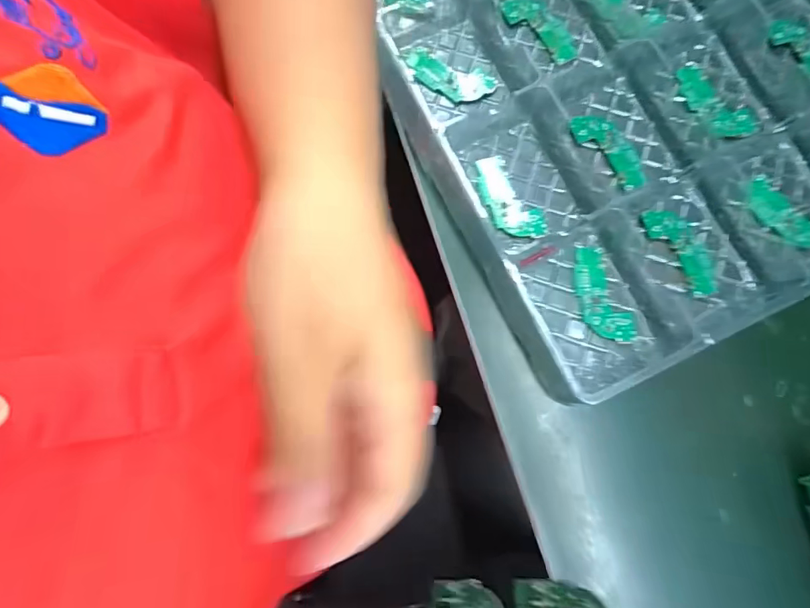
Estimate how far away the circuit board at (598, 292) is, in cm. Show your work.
Opposite edges: (575, 246), (627, 343)
Actual span: about 6.9 cm
Apparent span = sqrt((627 - 575)^2 + (343 - 246)^2) = 110 px
Focal length: about 470 px
Depth = focal length * actual span / apparent span = 470 * 6.9 / 110 = 29.5 cm
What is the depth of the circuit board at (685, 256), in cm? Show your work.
Opposite edges: (647, 210), (715, 294)
Actual span: about 6.9 cm
Apparent span = sqrt((715 - 647)^2 + (294 - 210)^2) = 108 px
Depth = focal length * actual span / apparent span = 470 * 6.9 / 108 = 30.0 cm
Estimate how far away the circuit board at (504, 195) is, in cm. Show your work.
Opposite edges: (475, 161), (535, 239)
Actual span: about 6.5 cm
Apparent span = sqrt((535 - 475)^2 + (239 - 161)^2) = 98 px
Depth = focal length * actual span / apparent span = 470 * 6.5 / 98 = 31.2 cm
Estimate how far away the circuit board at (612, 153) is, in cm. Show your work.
Opposite edges: (575, 117), (642, 185)
Actual span: about 6.4 cm
Apparent span = sqrt((642 - 575)^2 + (185 - 117)^2) = 95 px
Depth = focal length * actual span / apparent span = 470 * 6.4 / 95 = 31.7 cm
